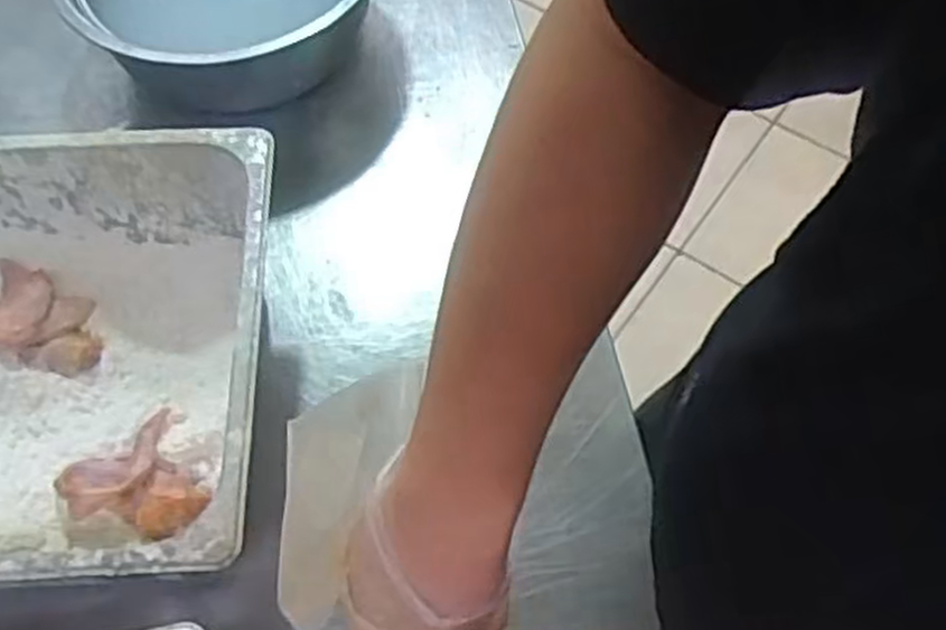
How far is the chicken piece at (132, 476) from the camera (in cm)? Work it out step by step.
Edges: (68, 539), (199, 472)
Actual span ≈ 10.6 cm
Span in the image = sqrt((199 - 68)^2 + (539 - 472)^2) = 147 px
Focal length ≈ 900 px
Depth = focal length * actual span / span in the image = 900 * 10.6 / 147 = 64.9 cm
